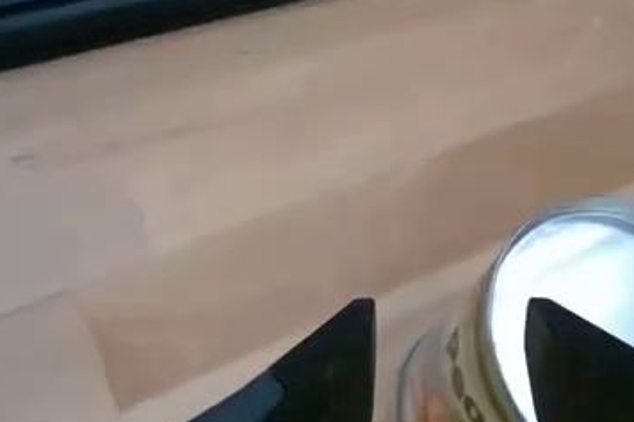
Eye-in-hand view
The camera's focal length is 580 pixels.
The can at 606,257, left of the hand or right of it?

right

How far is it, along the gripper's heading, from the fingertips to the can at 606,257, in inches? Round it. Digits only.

1

